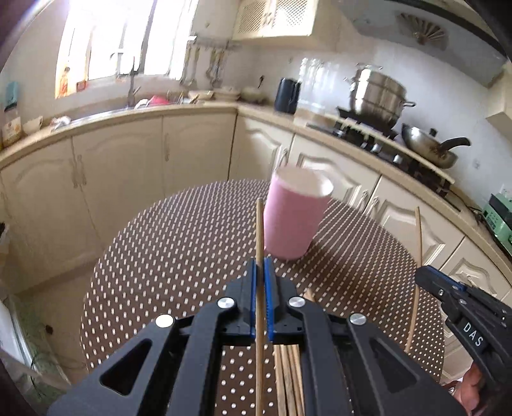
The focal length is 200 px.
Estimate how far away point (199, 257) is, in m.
0.257
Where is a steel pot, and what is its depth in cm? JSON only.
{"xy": [377, 97], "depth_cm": 64.4}
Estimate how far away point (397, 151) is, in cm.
66.0
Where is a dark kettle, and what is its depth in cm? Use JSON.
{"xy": [287, 99], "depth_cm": 104.7}
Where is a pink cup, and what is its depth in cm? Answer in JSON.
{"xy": [299, 194], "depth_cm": 22.2}
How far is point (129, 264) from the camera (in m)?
0.217
